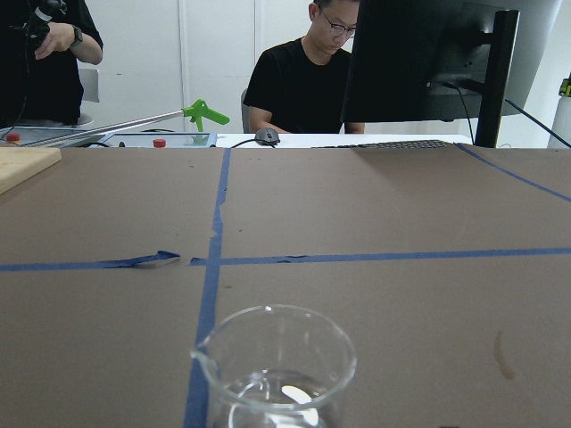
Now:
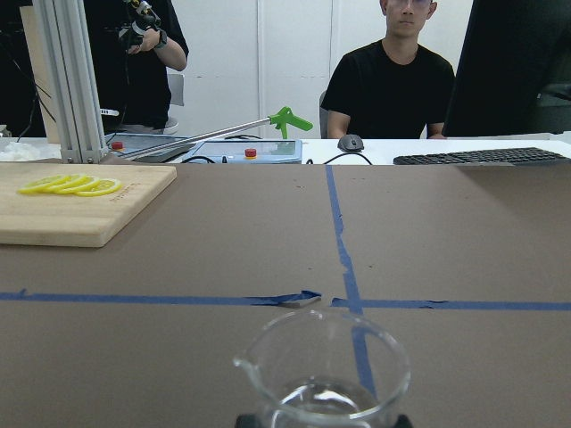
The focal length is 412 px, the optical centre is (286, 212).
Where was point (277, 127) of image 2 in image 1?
[192, 120]
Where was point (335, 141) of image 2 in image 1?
[253, 135]
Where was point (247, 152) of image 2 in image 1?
[155, 142]
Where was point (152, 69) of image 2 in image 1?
[60, 61]
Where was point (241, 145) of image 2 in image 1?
[152, 137]
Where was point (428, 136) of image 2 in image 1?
[346, 133]
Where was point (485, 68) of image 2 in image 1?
[376, 55]
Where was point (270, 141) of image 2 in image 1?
[184, 133]
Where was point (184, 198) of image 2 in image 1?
[62, 177]
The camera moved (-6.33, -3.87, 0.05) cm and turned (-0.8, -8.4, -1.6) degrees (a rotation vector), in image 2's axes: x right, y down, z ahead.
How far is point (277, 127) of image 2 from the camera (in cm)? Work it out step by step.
In image 1: (192, 120)
Lens distortion: small
Corrected for the turn = (192, 120) rotated by (0.8, 8.4, 1.6) degrees = (256, 114)
Shift in x = 256 − 277 = -21 px
Pixels from centre = 256 − 286 = -30 px
Depth = (focal length × move right − pixels from centre × move ahead) / shift = (412 × (-6.33) − (-30) × 0.05) / (-21) = (-2607.96 − (-1.5)) / (-21) = -2606.46 / (-21) = 124.1 cm
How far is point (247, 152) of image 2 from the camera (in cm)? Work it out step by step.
In image 1: (155, 142)
Lens distortion: small
Corrected for the turn = (155, 142) rotated by (0.8, 8.4, 1.6) degrees = (221, 136)
Shift in x = 221 − 247 = -26 px
Pixels from centre = 221 − 286 = -65 px
Depth = (focal length × move right − pixels from centre × move ahead) / shift = (412 × (-6.33) − (-65) × 0.05) / (-26) = (-2607.96 − (-3.25)) / (-26) = -2604.71 / (-26) = 100.2 cm
